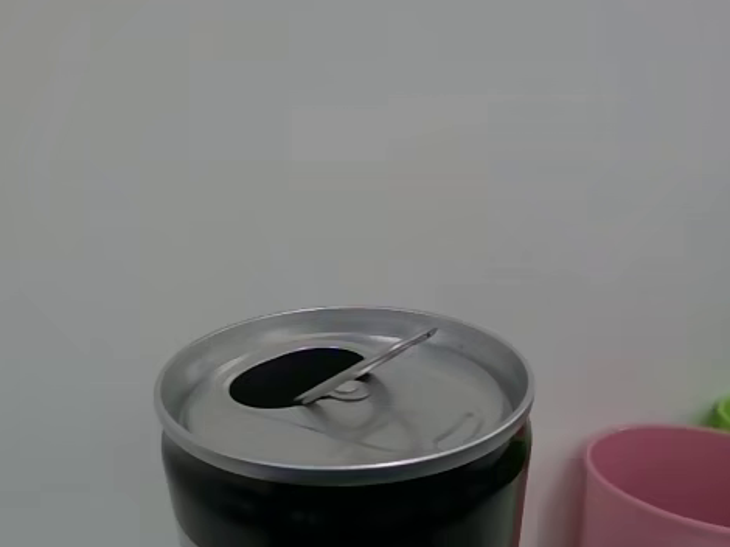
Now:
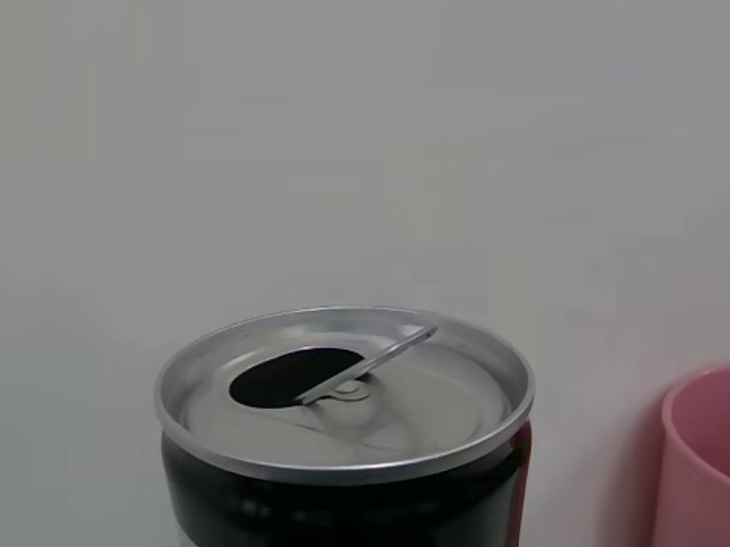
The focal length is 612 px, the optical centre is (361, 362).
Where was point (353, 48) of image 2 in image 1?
[378, 171]
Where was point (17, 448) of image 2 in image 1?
[136, 396]
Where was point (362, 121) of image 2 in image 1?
[379, 215]
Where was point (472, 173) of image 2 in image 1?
[450, 256]
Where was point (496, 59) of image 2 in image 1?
[469, 185]
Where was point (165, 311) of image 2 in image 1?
[241, 320]
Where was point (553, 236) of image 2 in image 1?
[506, 306]
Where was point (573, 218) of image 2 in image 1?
[521, 295]
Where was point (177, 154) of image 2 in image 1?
[264, 223]
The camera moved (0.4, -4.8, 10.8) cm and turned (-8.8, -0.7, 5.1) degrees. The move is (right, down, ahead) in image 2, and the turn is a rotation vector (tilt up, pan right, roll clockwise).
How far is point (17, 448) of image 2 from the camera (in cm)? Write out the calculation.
In image 1: (136, 396)
Lens distortion: small
Corrected for the turn = (136, 396) rotated by (8.8, 0.7, -5.1) degrees = (144, 321)
Disparity in x = 144 - 17 = 127 px
Pixels from centre = 144 - 361 = -217 px
Depth = (focal length × move right - pixels from centre × move ahead) / disparity = (612 × 0.4 - (-217) × 10.8) / 127 = (244.8 - (-2343.6)) / 127 = 2588.4 / 127 = 20.4 cm
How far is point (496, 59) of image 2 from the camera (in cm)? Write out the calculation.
In image 1: (469, 185)
Lens distortion: small
Corrected for the turn = (469, 185) rotated by (8.8, 0.7, -5.1) degrees = (462, 67)
Disparity in x = 462 - 496 = -34 px
Pixels from centre = 462 - 361 = 101 px
Depth = (focal length × move right - pixels from centre × move ahead) / disparity = (612 × 0.4 - 101 × 10.8) / (-34) = (244.8 - 1090.8) / (-34) = -846 / (-34) = 24.9 cm
